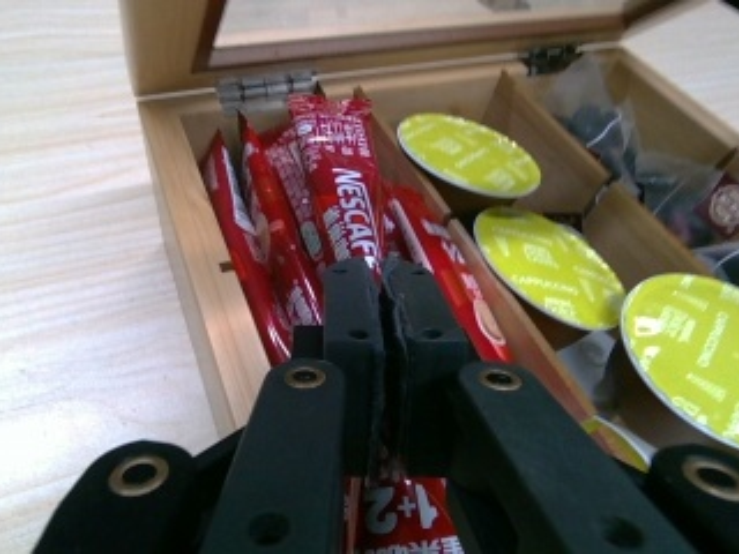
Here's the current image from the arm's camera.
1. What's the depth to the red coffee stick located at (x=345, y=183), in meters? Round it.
approximately 0.14 m
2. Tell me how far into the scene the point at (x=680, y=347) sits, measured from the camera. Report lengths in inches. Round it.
approximately 5 in
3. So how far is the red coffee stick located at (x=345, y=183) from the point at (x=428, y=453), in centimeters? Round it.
approximately 8 cm
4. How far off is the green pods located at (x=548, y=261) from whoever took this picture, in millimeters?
approximately 155 mm
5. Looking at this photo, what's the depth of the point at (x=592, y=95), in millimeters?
approximately 213 mm
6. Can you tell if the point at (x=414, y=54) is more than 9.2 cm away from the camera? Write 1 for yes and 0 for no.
1
